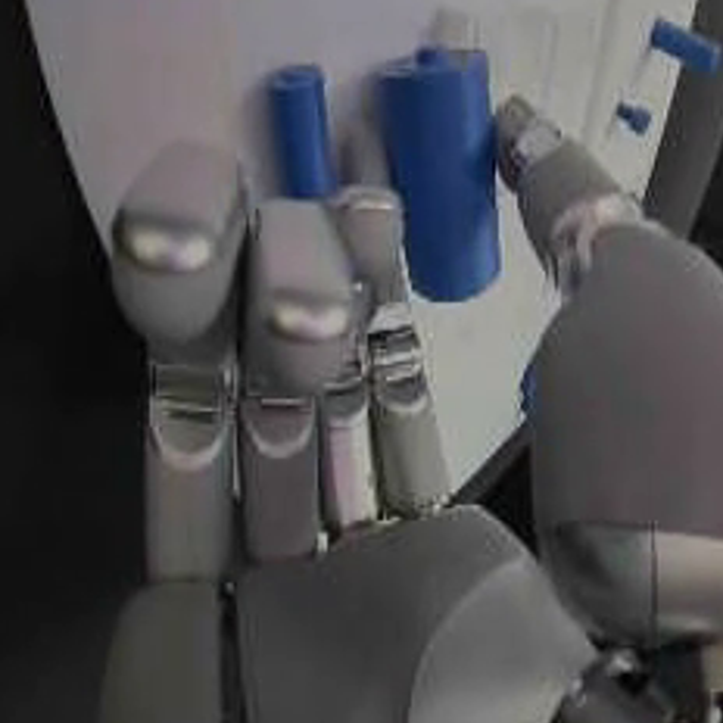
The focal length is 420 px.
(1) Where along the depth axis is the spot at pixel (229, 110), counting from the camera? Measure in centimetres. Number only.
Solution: 10.2
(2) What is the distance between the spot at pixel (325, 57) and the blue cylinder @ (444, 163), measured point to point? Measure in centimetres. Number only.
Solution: 4.3
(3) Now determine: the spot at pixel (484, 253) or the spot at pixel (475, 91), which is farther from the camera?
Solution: spot at pixel (484, 253)
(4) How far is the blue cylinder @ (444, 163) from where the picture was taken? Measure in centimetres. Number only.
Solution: 11.6
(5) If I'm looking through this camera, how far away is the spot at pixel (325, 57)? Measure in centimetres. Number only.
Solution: 10.6
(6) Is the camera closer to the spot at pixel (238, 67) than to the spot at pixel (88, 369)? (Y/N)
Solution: Y
